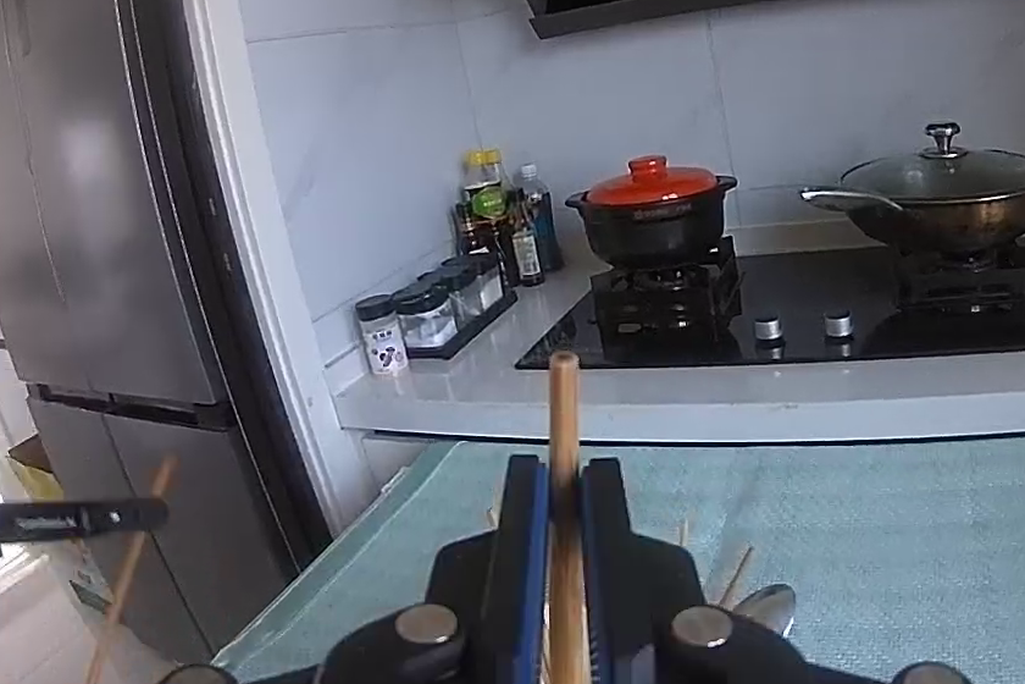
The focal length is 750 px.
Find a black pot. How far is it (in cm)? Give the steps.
Location: (663, 233)
Edges: (588, 234), (723, 217)
Span in the image = sqrt((723 - 588)**2 + (234 - 217)**2) = 136 px
Physical span ~ 19.8 cm
Depth = focal length * physical span / span in the image = 750 * 19.8 / 136 = 109.2 cm
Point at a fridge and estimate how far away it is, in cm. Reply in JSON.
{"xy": [99, 229], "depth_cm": 107.1}
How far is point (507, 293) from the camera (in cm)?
129.8
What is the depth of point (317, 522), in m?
1.04
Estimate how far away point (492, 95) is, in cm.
142.9
